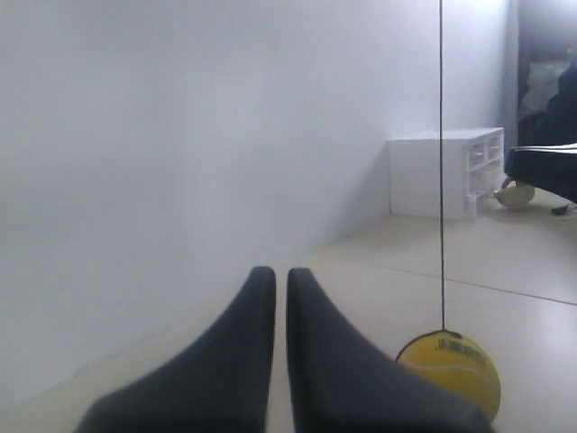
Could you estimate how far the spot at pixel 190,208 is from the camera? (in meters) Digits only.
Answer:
0.764
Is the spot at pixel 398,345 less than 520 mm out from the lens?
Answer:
No.
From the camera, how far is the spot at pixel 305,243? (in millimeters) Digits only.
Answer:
1025
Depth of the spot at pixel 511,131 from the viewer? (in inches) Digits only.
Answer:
76.8
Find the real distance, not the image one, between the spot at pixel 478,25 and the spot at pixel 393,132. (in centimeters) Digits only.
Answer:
67.1
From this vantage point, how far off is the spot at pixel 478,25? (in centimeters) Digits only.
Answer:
159.7
